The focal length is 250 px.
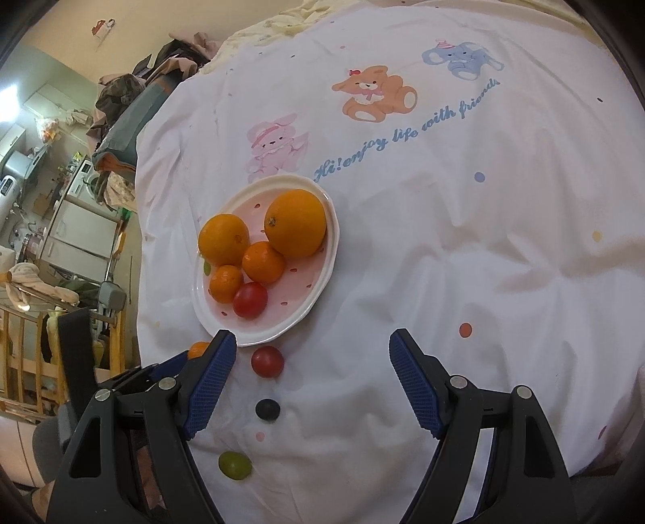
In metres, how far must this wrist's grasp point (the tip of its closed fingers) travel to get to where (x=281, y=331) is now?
0.082

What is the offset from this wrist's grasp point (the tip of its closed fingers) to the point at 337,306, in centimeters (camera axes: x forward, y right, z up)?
(7.6, 1.9, 0.4)

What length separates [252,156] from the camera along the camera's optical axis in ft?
1.136

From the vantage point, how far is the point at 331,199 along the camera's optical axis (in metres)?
0.248

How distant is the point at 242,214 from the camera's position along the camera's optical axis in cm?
31.0

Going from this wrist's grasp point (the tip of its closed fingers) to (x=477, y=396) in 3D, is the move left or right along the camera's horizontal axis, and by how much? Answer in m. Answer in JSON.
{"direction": "right", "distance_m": 0.054}

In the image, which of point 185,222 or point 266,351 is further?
point 185,222

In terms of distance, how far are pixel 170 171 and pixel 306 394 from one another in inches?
19.90

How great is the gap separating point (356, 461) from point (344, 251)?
17.8 centimetres

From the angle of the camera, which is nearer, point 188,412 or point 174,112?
point 188,412

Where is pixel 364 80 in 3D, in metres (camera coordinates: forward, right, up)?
(0.283, 0.076, 0.275)

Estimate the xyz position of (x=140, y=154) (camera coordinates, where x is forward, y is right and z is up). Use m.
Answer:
(0.441, -0.409, 0.269)

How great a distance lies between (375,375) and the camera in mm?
168

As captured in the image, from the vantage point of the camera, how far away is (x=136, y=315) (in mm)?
1353

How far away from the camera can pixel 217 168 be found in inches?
14.62

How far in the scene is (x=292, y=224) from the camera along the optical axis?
0.211m

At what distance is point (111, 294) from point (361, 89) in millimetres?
2013

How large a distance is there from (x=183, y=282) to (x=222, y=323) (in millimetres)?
108

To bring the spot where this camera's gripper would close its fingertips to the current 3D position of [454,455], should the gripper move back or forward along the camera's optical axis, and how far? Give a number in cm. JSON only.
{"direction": "back", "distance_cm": 8.7}

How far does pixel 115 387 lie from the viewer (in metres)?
0.154

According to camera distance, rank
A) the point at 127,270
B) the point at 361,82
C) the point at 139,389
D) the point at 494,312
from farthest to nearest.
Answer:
the point at 127,270
the point at 361,82
the point at 139,389
the point at 494,312

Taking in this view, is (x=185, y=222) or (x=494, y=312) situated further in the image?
(x=185, y=222)

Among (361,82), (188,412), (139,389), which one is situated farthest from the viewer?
(361,82)

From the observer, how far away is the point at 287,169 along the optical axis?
11.83 inches

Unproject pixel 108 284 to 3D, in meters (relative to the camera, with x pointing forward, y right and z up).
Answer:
(1.492, -1.635, -0.133)

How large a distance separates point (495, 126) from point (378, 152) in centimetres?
13.5

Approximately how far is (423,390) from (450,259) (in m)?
0.133
